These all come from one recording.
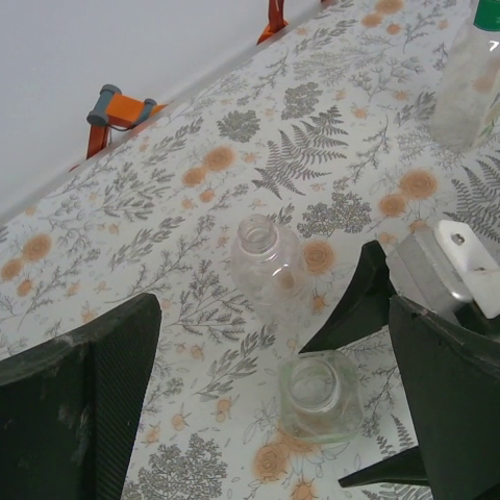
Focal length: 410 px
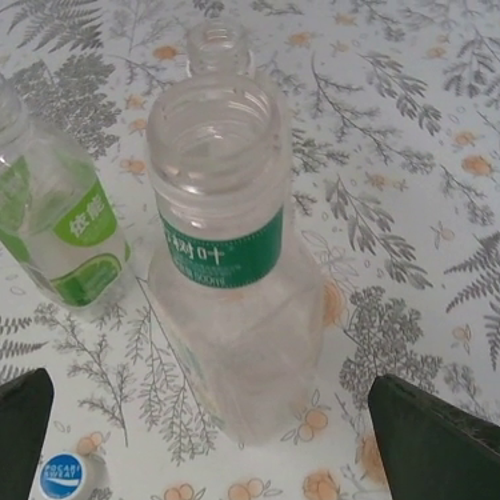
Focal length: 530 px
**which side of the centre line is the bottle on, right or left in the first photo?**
Right

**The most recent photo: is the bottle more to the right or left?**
Left

